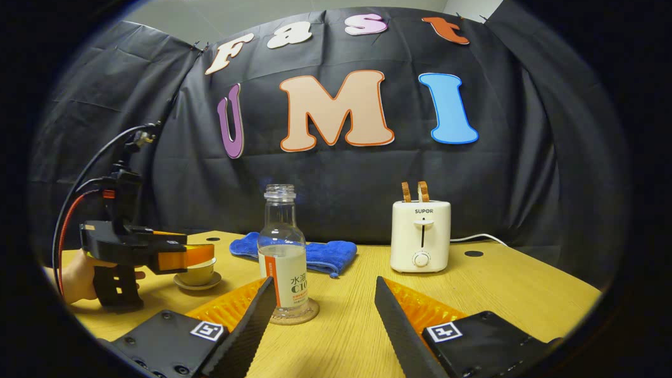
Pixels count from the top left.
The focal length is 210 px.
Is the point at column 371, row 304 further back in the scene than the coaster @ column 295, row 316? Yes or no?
yes
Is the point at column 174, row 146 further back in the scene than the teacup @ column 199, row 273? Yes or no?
yes
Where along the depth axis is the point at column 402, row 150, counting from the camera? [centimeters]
approx. 61.8 centimeters
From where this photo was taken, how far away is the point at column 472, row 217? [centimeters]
approx. 56.7 centimeters
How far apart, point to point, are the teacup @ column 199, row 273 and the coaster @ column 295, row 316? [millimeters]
approx. 182 millimeters
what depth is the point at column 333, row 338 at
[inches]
approx. 7.4 inches
